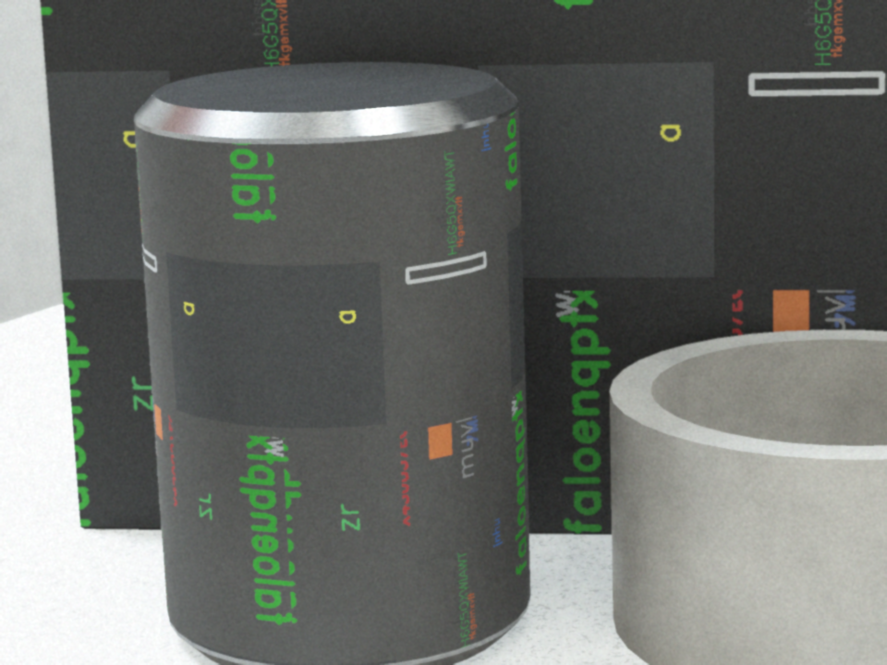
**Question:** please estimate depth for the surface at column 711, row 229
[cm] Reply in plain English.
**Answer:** 49.2 cm.

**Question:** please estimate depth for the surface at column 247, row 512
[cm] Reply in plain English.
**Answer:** 42.8 cm.

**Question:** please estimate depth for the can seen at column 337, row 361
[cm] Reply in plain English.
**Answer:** 41.6 cm.

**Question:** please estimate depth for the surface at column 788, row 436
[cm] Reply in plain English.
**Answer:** 49.0 cm.

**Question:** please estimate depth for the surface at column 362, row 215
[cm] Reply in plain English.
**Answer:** 41.0 cm.

